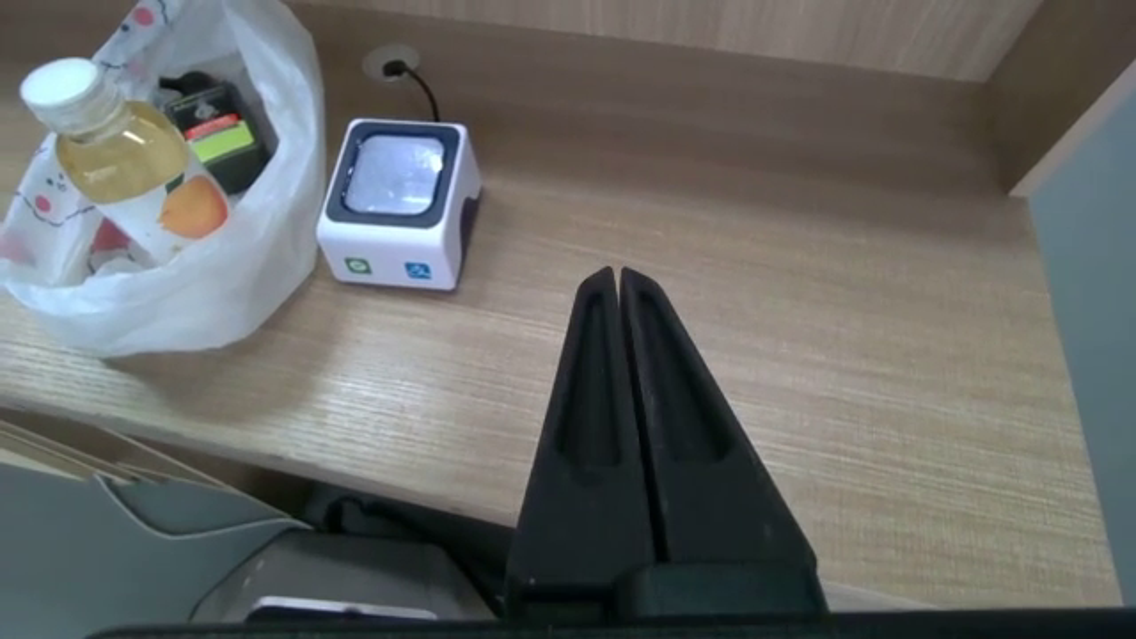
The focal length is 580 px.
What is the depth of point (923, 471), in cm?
39.3
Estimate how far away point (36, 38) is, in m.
0.593
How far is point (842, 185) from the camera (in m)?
0.519
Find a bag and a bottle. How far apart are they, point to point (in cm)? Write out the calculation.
Bag: at (116, 309), depth ≈ 33.9 cm
Bottle: at (132, 167), depth ≈ 32.8 cm
Difference in the image plane ≈ 8.3 cm
Depth difference = 33.9 - 32.8 = 1.1 cm
Straight-line distance = sqrt(difference in the image plane^2 + depth difference^2) = sqrt(8.3^2 + 1.1^2) = 8.4 cm
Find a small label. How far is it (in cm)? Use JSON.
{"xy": [357, 265], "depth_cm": 44.5}
